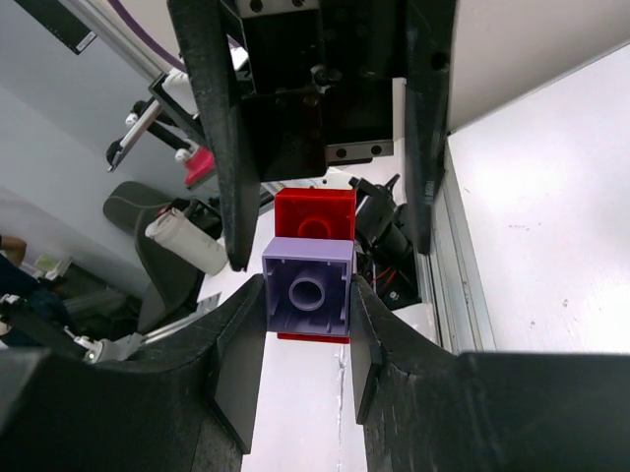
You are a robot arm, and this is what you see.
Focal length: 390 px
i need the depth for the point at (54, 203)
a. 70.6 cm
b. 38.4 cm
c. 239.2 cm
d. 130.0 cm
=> c. 239.2 cm
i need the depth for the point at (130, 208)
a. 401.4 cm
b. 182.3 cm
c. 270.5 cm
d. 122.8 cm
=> c. 270.5 cm
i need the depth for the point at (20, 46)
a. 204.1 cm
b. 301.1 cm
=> a. 204.1 cm
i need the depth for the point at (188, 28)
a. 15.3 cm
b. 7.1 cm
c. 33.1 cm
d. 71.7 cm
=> a. 15.3 cm
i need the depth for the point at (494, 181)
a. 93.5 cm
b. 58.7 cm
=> b. 58.7 cm
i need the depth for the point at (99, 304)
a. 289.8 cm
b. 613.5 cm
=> a. 289.8 cm
